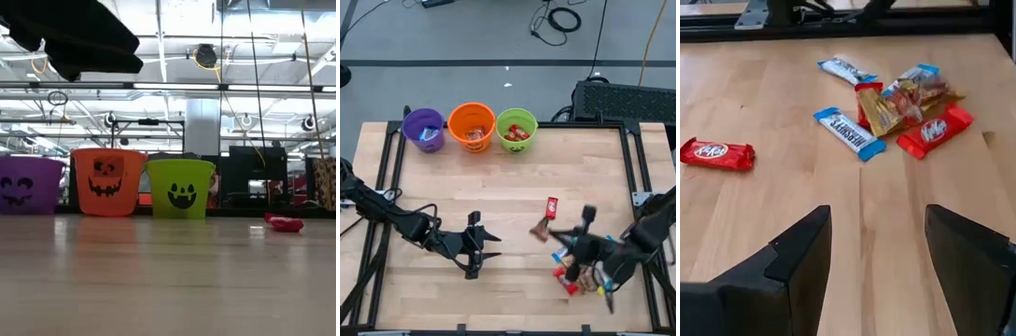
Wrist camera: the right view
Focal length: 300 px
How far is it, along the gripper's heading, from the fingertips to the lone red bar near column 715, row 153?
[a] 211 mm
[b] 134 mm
[a]
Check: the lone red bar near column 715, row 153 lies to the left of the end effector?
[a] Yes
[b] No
[a]
